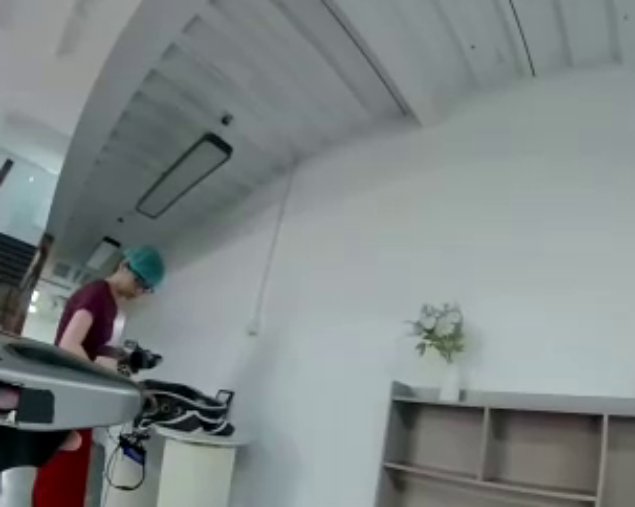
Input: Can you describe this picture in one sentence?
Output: In a tilted view of a white room, a person in a teal cap and dark red top stands beside some equipment on the left, with a shelf unit on the right.
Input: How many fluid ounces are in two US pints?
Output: There are 32 US fluid ounces in two US pints.
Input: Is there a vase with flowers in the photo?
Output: Yes, a vase with flowers is on top of the shelf unit.
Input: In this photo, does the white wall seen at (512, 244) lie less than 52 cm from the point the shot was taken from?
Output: No.
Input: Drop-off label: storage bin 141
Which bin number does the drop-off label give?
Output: The label gives bin number 141.
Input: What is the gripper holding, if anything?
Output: The gripper doesn't appear to be holding anything that can be clearly seen.
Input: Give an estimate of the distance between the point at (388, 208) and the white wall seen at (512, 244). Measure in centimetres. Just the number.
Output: 65
